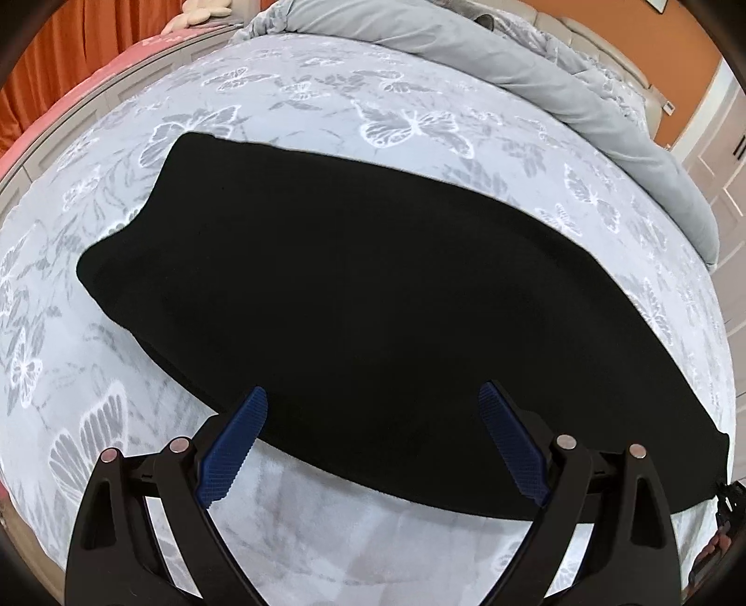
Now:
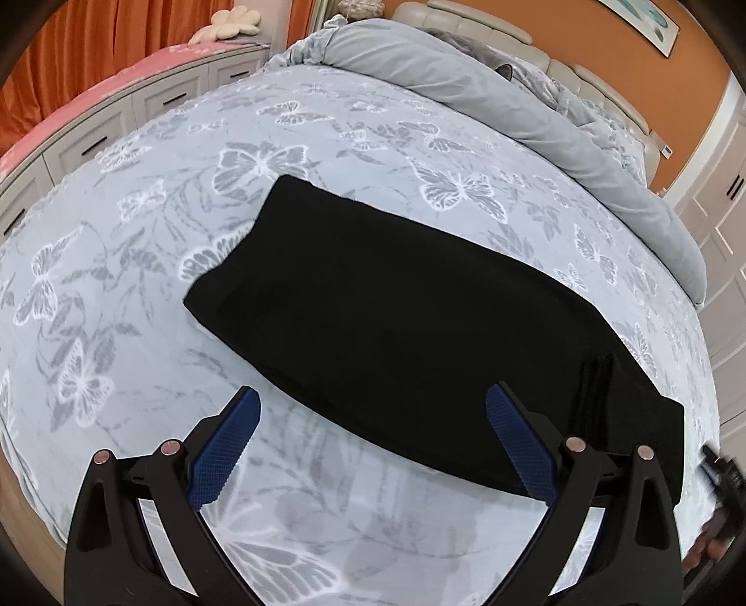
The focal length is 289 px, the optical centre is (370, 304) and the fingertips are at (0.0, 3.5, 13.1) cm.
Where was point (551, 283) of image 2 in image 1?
[531, 224]
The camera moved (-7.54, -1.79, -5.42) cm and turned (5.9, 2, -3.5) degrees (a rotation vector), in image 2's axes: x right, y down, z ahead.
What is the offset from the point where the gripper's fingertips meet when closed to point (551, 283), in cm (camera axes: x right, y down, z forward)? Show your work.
Match in image 1: (531, 224)
Lens distortion: too large to triangulate
Depth by eye ≈ 26.9 cm
Right of the camera ≈ 19.6 cm
Down from the camera ≈ -2.3 cm
Offset = (right, down, depth) − fingertips = (19.6, -2.3, 26.9) − (0.0, 3.5, 13.1) = (19.6, -5.8, 13.8) cm
Between the fingers? no
